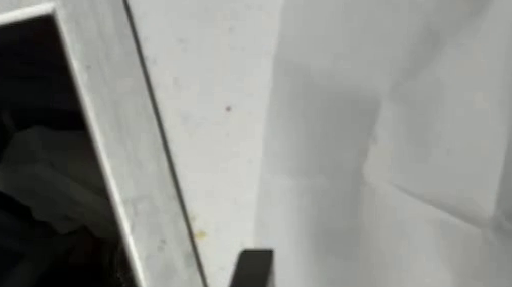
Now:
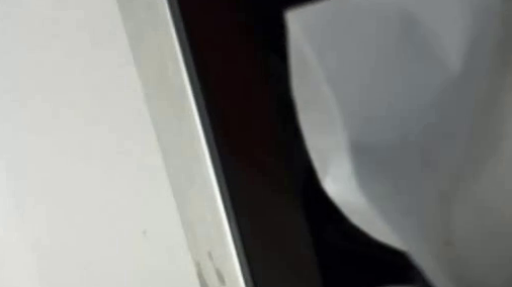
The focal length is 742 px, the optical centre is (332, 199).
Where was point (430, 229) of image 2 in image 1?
moved
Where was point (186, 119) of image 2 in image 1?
out of view
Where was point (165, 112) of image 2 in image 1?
out of view
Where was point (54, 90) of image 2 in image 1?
out of view
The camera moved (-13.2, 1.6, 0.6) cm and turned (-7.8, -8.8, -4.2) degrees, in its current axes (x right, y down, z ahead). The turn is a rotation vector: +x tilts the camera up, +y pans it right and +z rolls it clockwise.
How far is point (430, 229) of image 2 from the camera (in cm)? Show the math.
Same point in image 1: it moved, so can't triangulate
Depth ≈ 15.5 cm
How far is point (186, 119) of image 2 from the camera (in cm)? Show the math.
Same point in image 1: out of view, so can't triangulate
Depth ≈ 23.1 cm
